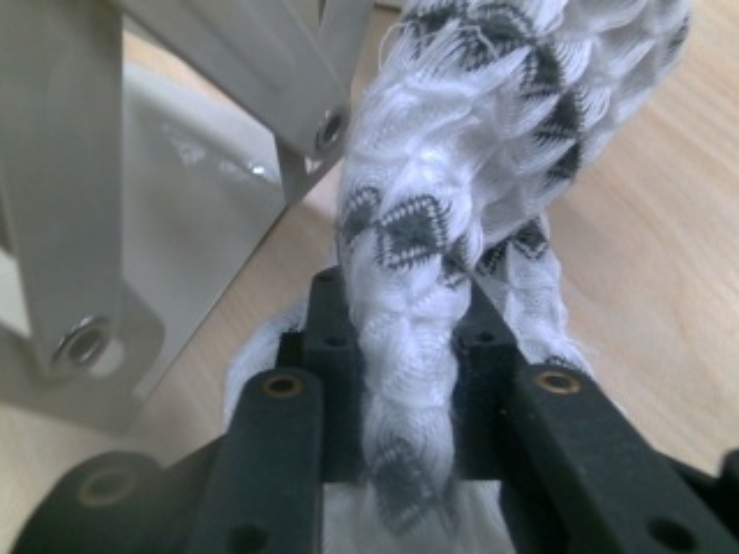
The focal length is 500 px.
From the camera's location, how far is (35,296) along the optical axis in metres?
0.06

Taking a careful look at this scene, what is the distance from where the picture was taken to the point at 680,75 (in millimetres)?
157

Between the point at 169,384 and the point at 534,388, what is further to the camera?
the point at 169,384

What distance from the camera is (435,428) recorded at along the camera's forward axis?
6.9 cm

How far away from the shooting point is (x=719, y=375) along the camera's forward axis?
0.384ft

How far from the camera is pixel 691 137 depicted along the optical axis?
0.482 feet

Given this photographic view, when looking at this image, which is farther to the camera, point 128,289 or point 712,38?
point 712,38

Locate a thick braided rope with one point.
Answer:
(421, 264)

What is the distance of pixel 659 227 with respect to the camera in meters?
0.13

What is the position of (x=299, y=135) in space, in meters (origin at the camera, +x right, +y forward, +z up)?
(-0.012, 0.082, 0.023)

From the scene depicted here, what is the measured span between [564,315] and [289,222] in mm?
69

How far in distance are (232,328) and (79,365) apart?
4.3 cm

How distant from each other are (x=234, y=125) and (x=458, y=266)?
0.299 feet

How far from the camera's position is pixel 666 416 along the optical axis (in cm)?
11.2

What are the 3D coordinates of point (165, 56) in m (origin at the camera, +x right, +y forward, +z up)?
(-0.063, 0.151, 0.068)

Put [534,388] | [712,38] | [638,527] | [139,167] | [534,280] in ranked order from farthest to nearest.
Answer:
[712,38]
[139,167]
[534,280]
[534,388]
[638,527]

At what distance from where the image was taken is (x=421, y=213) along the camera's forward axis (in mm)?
75

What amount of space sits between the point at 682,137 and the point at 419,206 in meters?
0.11
